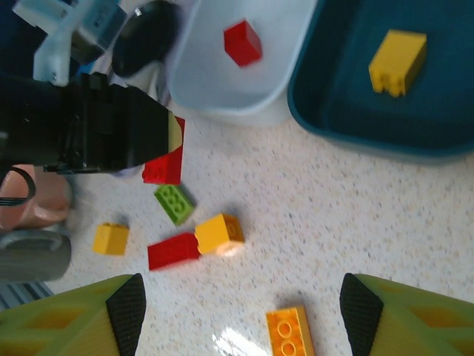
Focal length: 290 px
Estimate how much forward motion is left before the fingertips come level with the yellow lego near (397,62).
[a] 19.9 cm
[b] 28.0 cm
[a]
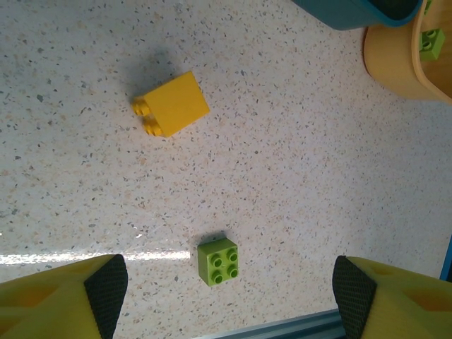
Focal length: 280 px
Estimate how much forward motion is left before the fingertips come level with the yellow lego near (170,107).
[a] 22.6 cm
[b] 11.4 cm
[b]
